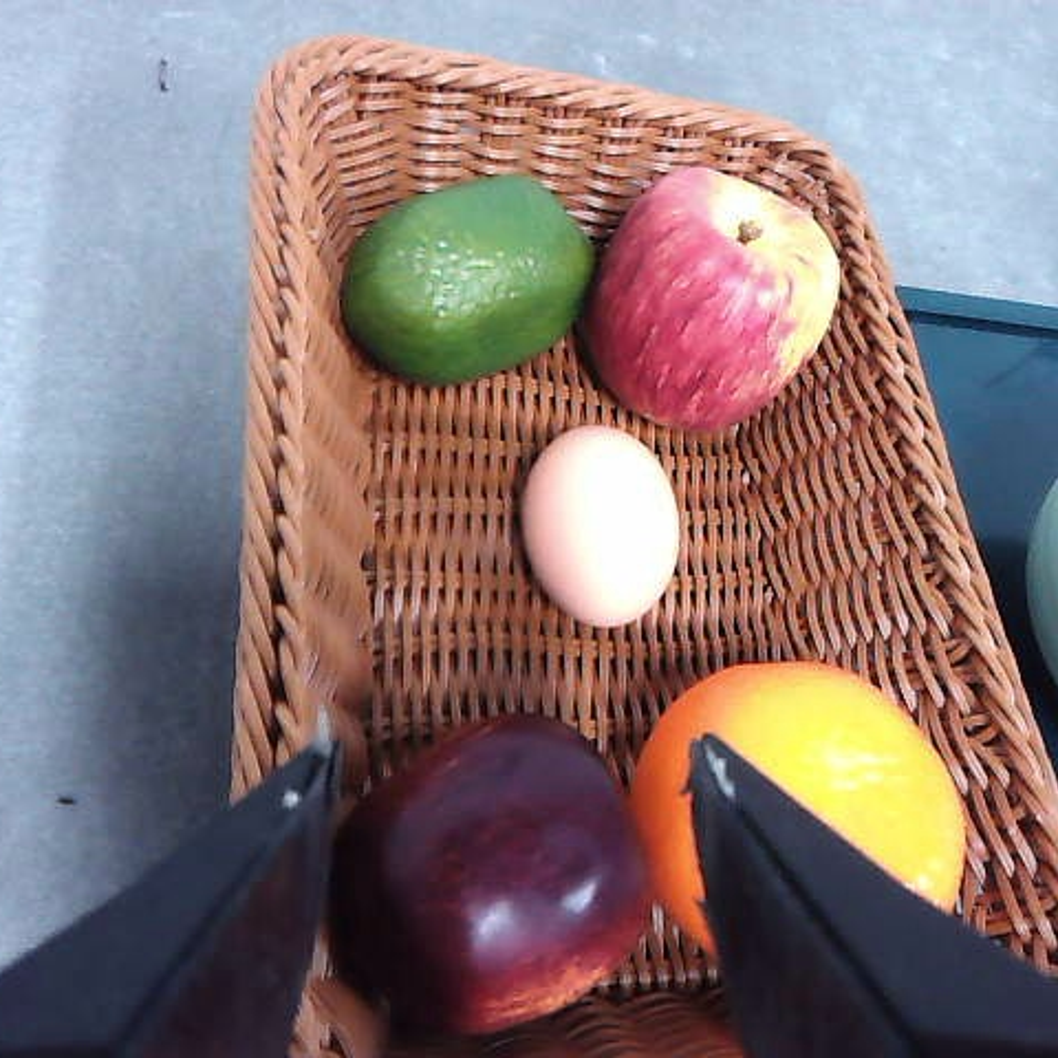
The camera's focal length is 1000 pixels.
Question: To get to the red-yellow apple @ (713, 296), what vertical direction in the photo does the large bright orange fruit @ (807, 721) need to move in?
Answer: up

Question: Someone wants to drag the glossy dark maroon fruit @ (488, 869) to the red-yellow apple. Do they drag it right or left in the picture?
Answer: right

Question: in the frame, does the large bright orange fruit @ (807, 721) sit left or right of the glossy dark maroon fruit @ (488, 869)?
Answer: right

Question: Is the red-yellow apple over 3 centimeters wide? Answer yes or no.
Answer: yes

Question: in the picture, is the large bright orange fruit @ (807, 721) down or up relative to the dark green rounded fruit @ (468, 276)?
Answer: down

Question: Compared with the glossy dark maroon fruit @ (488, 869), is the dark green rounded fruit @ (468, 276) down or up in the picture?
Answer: up

